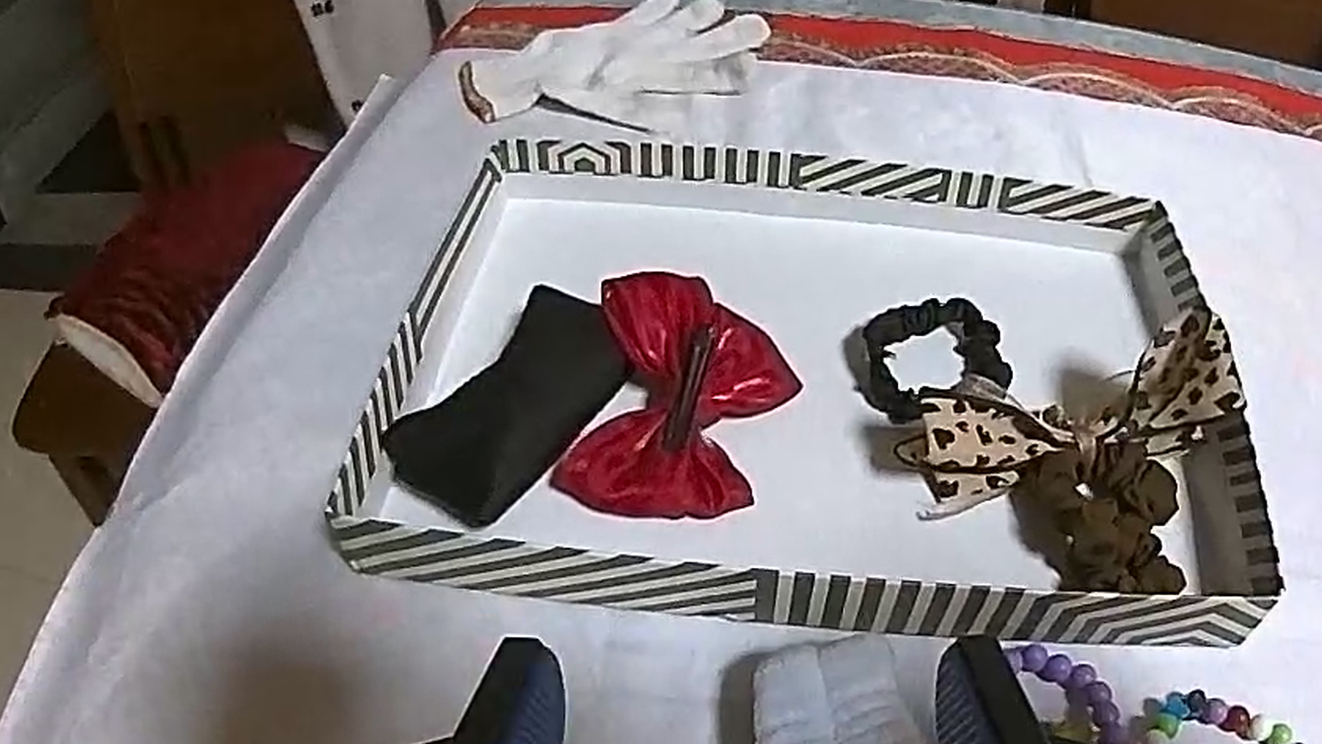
To get to the white glove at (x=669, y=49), which way along the depth axis does the red bow clip move, closer to the camera or farther from it? Format: JSON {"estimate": "farther"}
The red bow clip doesn't move. Which way, right or left, does the black scrunchie need to travel in the image to reach it? Format: JSON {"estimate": "left"}
Which way across the photo must the black pouch be dragged so that it reaches the black scrunchie? Answer right or left. Format: JSON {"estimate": "right"}
